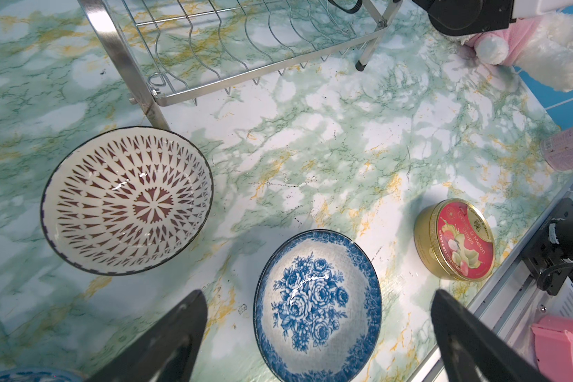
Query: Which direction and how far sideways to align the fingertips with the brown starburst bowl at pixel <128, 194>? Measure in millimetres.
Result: From here, 179 mm to the left.
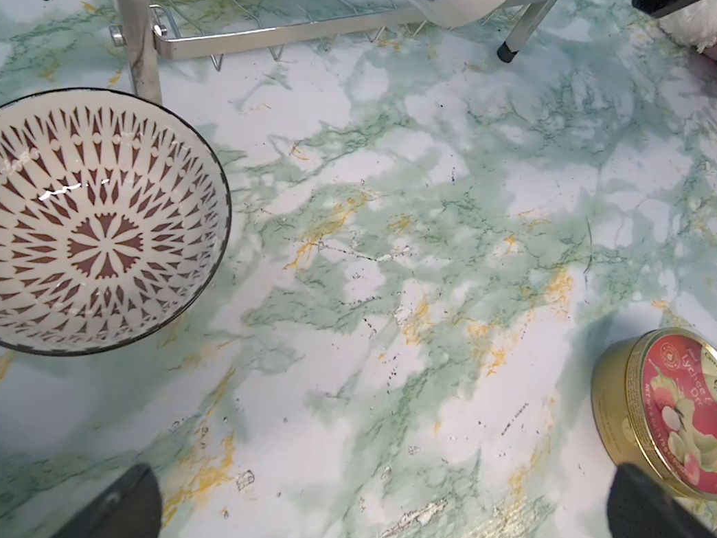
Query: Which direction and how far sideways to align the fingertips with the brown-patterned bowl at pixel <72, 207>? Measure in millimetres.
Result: From here, 154 mm to the left.
